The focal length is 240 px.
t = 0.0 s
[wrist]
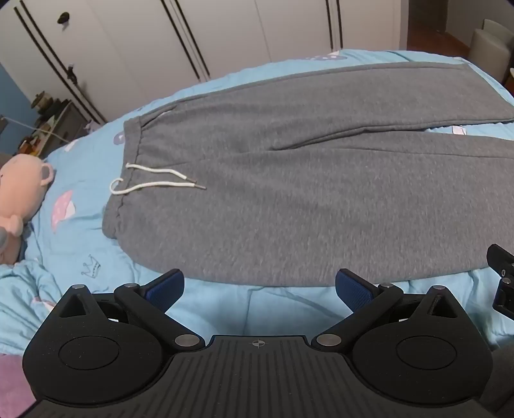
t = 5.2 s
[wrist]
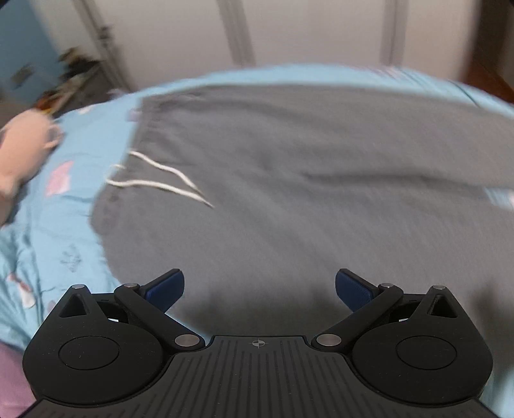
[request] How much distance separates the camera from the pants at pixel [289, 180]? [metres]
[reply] 0.302 m
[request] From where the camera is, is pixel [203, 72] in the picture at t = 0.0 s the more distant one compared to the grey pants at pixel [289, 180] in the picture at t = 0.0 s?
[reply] yes
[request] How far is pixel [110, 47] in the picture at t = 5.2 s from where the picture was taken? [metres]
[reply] 0.973 m
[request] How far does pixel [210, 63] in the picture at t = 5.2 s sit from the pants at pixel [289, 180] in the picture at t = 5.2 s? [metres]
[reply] 1.203 m
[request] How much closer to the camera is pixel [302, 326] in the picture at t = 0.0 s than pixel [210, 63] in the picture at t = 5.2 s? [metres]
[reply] 0.879 m
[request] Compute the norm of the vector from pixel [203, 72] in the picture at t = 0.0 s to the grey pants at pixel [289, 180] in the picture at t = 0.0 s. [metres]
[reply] 1.189 m
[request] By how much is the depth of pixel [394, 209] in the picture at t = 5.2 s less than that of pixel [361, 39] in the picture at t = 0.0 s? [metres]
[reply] 0.762 m
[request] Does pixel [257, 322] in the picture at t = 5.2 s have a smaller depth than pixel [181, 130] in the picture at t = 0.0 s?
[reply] yes
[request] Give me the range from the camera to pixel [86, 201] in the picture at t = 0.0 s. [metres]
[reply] 0.486 m
